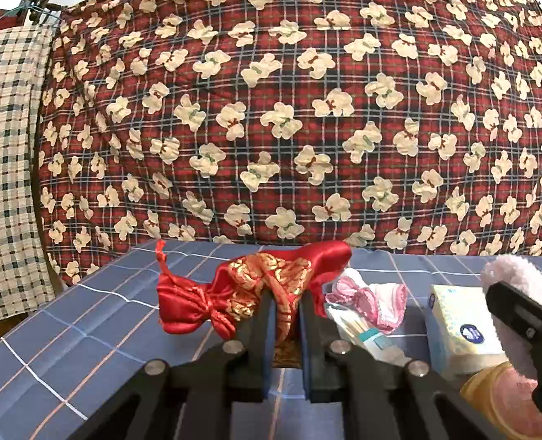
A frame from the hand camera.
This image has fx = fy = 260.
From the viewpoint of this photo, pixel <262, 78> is 0.43 m away.
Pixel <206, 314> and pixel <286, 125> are 0.39 m apart.
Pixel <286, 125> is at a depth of 0.44 m.
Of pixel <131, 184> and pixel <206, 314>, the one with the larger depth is pixel <131, 184>.
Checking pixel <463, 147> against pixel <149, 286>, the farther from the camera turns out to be pixel <463, 147>.
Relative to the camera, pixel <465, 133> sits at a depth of 0.40 m.
